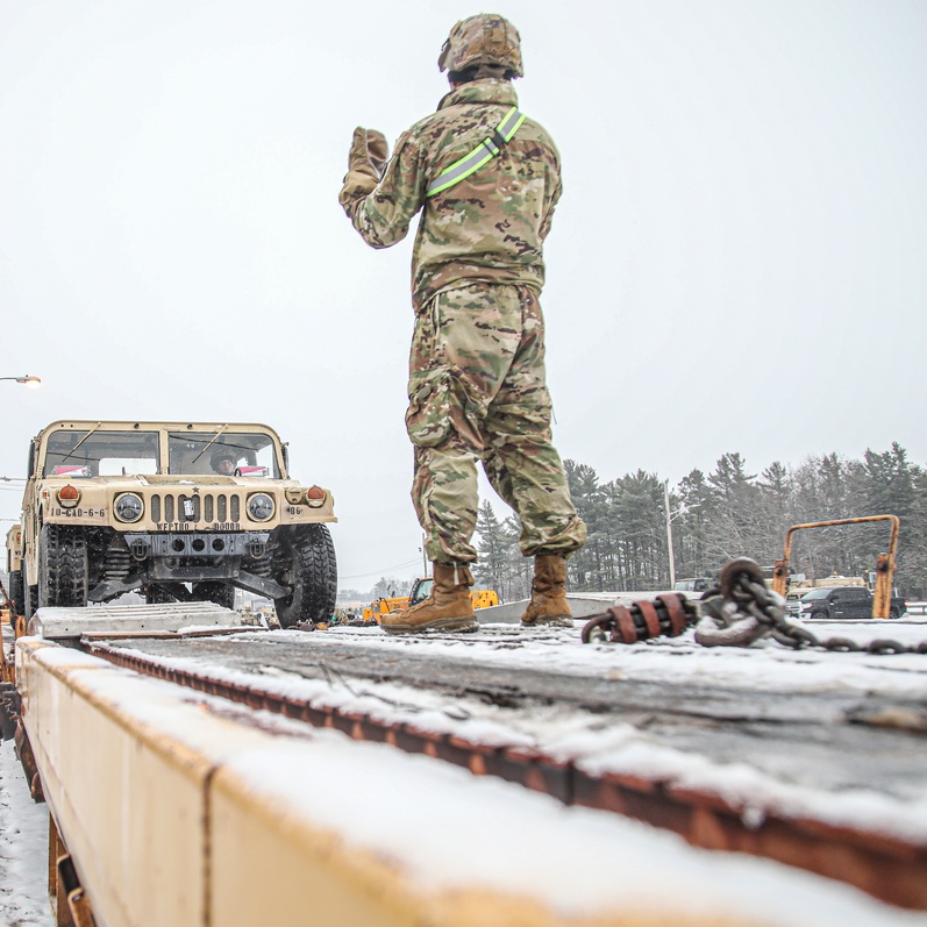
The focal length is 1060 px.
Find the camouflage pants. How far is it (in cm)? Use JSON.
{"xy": [485, 422], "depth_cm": 356.2}
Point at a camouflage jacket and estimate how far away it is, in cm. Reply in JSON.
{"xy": [471, 207], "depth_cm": 346.4}
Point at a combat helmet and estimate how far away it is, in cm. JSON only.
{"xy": [482, 45], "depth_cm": 359.2}
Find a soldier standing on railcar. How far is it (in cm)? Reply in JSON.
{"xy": [473, 316], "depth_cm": 337.1}
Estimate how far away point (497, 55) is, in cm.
360.6
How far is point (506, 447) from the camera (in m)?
3.588
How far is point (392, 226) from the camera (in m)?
3.602
